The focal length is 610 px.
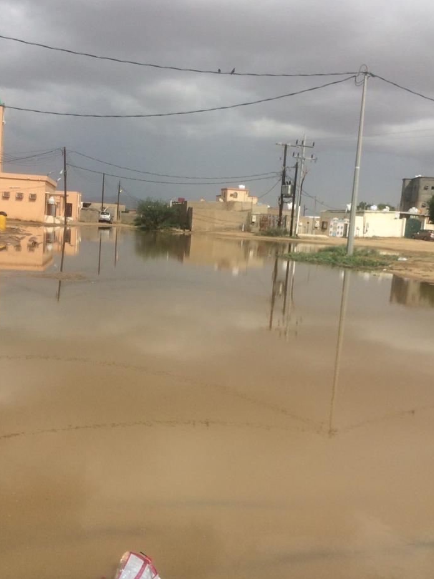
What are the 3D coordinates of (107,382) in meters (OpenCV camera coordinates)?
(-1.31, 1.11, 7.20)

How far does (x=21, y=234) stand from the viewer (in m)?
39.7

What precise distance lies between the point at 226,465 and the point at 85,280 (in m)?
12.8

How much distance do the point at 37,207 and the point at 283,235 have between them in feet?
86.3

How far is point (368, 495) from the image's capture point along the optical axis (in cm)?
478

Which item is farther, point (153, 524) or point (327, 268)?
point (327, 268)

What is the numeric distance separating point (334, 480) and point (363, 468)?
42 cm

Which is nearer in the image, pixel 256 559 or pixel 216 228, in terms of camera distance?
pixel 256 559

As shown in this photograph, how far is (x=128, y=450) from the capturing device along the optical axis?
5.20 metres

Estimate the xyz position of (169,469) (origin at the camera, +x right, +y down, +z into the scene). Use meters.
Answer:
(-0.38, 1.46, 4.88)

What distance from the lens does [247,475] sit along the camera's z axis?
16.1ft

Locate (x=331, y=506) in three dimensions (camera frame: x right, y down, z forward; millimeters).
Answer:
(849, 1611, 4539)

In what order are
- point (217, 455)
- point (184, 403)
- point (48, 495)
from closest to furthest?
point (48, 495), point (217, 455), point (184, 403)

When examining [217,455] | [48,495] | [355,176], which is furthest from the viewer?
[355,176]

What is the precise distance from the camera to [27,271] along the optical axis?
17.8m

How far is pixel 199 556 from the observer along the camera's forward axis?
3755mm

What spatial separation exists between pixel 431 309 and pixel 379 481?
37.8 ft

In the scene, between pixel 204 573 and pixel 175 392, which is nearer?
pixel 204 573

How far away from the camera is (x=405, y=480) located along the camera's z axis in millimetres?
5093

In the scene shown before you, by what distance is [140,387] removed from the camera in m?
7.10

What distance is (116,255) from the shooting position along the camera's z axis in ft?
92.8

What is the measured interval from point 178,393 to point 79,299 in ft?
23.0

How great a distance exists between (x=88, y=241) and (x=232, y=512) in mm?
36025
